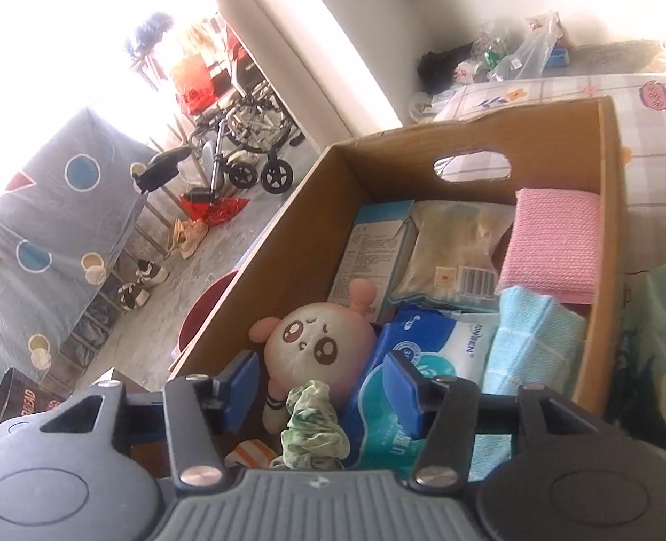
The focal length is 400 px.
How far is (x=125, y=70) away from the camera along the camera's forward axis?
2.210m

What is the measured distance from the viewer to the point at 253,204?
2169mm

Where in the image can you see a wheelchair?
[248, 153]

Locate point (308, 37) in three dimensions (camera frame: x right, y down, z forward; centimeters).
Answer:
(-9.7, -97.8, 147.5)

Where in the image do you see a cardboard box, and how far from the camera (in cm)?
(281,239), 37.6 cm

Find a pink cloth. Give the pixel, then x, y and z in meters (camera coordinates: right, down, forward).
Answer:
(554, 239), at (0.185, -0.026, 0.299)

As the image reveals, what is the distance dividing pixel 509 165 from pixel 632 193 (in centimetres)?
14.0

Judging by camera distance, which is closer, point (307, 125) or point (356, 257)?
point (356, 257)

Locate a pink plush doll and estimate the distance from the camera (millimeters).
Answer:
[318,345], 315 millimeters

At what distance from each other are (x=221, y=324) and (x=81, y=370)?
2586mm

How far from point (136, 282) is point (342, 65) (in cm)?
192.2

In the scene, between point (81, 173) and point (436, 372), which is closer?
point (436, 372)

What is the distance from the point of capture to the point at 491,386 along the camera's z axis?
0.248 m

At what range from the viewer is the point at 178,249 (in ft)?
7.979

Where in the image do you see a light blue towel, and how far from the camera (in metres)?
[526, 341], 0.246 metres

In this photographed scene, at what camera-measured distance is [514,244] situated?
0.321 m

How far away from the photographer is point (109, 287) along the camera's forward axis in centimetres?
245.7

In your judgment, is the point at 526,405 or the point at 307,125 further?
the point at 307,125

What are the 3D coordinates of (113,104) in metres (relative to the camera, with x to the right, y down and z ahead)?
(-1.467, -1.115, 2.233)

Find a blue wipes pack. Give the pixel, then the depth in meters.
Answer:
(426, 350), 0.292 meters

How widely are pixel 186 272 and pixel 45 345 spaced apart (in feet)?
3.581

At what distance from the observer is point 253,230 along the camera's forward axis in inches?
78.73

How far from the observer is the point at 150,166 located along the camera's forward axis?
199.2 cm
